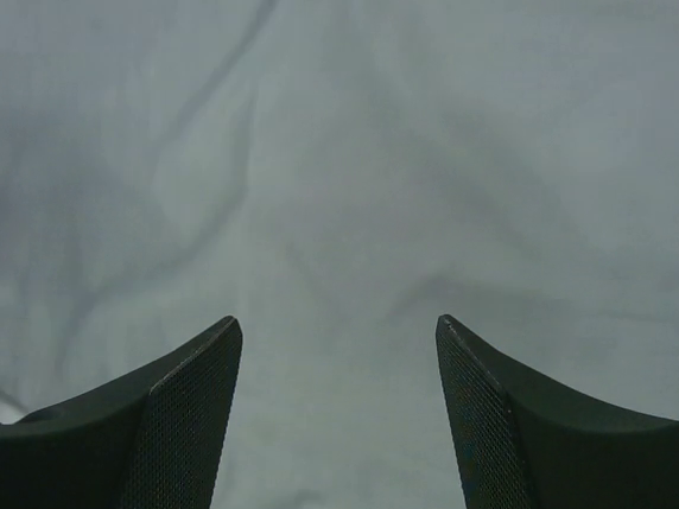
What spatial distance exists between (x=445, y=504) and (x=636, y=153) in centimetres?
20.8

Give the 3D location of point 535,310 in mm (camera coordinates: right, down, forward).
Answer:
(96, 27, 224)

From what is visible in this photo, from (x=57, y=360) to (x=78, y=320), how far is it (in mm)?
48

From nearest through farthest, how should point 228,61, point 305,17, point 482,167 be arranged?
1. point 482,167
2. point 305,17
3. point 228,61

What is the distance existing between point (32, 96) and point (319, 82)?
0.758 ft

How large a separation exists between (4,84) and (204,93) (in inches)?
7.28

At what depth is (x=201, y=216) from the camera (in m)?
0.298

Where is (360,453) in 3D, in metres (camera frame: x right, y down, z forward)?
(0.013, 0.120, 0.277)

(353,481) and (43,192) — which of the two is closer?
(353,481)

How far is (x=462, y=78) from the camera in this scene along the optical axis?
8.72 inches

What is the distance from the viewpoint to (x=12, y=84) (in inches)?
13.74

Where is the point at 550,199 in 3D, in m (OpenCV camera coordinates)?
(0.098, -0.025, 0.214)

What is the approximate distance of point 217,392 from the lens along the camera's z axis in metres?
0.123

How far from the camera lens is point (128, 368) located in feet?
1.140

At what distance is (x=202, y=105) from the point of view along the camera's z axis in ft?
0.932

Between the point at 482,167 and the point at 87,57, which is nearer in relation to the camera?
the point at 482,167

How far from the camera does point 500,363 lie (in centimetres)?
9.9

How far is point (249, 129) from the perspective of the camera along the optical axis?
27.3cm

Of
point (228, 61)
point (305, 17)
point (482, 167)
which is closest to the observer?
point (482, 167)

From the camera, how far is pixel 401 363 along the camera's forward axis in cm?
25.7

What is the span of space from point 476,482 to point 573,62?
0.603 feet

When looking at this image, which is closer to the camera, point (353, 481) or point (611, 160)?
point (611, 160)

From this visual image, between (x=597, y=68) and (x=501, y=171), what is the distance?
0.191ft
